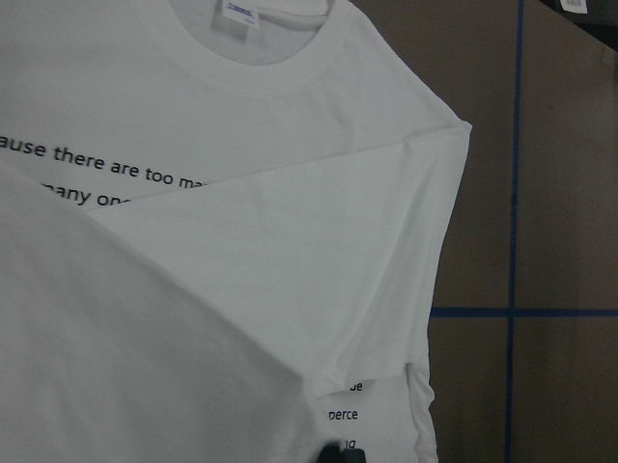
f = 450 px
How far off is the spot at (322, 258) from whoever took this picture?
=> 14.6 in
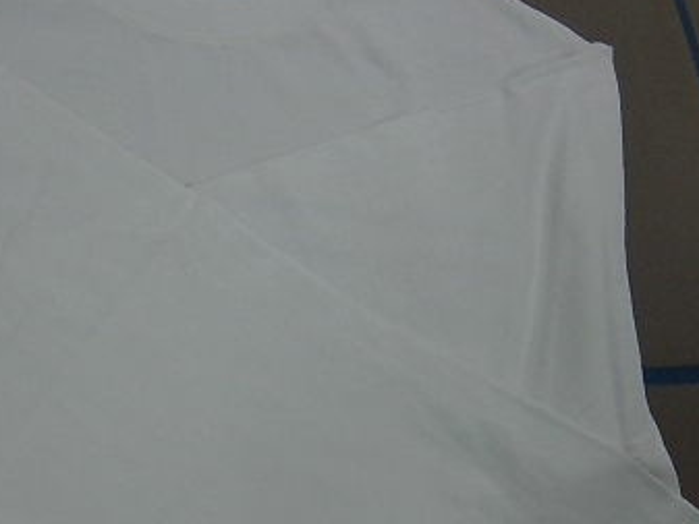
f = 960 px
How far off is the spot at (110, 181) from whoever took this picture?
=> 15.3 in
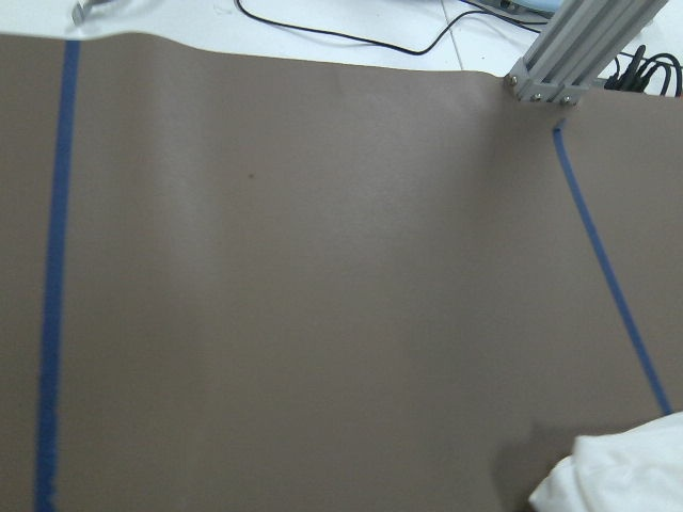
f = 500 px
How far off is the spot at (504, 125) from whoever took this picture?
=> 17.4 in
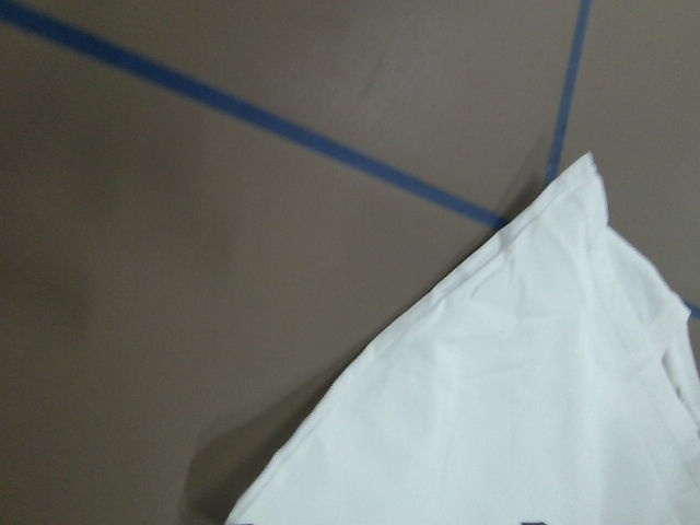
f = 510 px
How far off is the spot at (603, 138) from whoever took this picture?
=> 14.4 in
